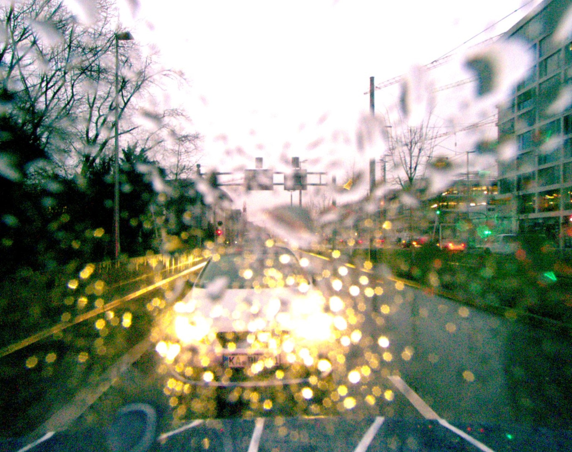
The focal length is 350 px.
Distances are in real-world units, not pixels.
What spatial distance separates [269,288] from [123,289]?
7655 mm

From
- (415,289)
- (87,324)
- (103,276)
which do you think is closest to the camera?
(87,324)

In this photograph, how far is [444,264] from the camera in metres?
18.6

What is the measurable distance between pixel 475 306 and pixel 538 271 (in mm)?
9342

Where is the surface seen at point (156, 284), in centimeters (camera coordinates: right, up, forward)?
(-465, -209, 1215)

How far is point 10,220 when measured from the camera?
297 inches

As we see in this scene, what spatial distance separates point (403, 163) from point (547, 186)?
4939 centimetres

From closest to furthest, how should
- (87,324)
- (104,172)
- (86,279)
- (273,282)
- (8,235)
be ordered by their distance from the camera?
1. (273,282)
2. (87,324)
3. (8,235)
4. (86,279)
5. (104,172)

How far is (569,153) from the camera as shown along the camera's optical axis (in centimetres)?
4892

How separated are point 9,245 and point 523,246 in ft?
100

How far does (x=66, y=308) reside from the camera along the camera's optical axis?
7794 millimetres

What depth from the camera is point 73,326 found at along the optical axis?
6.38 m

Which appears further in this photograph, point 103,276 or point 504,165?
point 504,165

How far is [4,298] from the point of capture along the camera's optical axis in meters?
5.86

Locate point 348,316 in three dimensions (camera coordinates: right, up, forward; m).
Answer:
(1.28, -1.89, 7.34)

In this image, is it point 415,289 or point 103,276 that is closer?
point 103,276

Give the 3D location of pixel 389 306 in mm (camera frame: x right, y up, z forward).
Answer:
(2377, -1885, 8357)

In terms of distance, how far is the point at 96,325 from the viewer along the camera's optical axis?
6.97 meters

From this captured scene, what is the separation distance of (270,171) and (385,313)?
22806mm

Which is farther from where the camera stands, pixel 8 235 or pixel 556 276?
pixel 556 276

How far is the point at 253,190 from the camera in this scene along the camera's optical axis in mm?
29041

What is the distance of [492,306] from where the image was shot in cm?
736

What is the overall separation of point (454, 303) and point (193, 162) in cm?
2718
